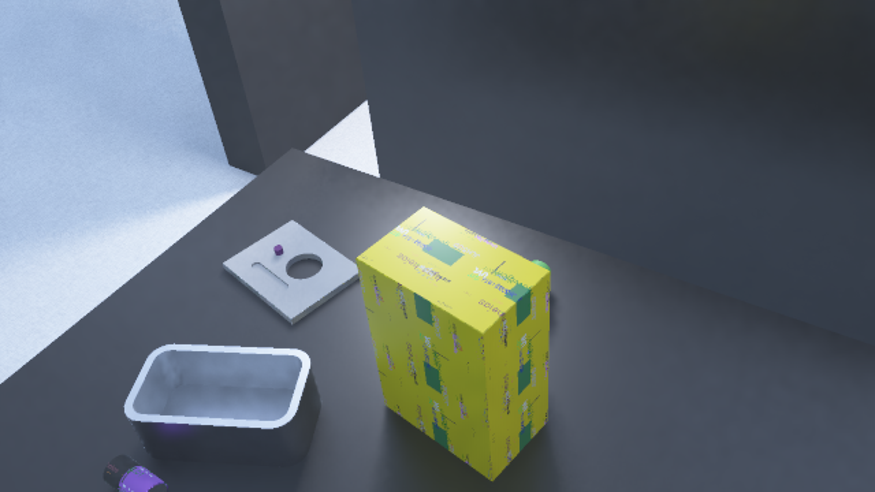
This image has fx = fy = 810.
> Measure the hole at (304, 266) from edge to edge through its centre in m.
0.05 m
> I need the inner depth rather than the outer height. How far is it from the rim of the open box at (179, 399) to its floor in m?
0.06 m
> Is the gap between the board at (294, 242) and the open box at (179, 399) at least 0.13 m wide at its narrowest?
No
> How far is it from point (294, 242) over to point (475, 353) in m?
0.47 m
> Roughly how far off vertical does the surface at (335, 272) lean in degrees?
90 deg
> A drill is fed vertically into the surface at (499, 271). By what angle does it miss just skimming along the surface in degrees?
90 deg
